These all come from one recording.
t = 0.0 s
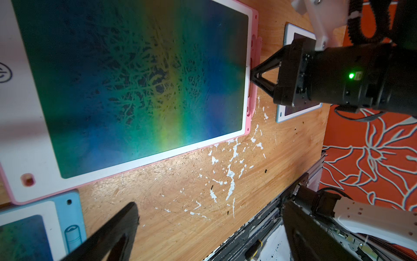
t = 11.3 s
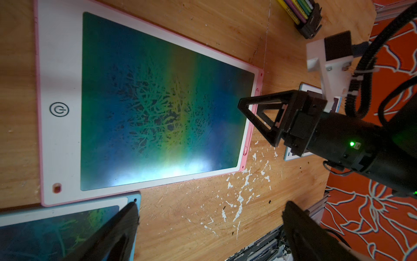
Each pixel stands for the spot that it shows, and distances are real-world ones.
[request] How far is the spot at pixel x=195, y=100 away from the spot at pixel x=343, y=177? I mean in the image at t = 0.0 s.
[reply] 803 millimeters
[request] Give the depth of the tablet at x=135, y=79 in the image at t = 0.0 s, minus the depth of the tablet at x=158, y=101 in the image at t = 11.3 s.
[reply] -36 millimeters
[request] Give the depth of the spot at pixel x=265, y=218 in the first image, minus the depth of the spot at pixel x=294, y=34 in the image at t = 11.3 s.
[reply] 116 millimeters
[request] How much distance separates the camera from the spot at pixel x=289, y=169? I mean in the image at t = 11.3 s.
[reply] 418 millimeters
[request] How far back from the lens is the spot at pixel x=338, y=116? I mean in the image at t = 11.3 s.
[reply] 184 millimeters
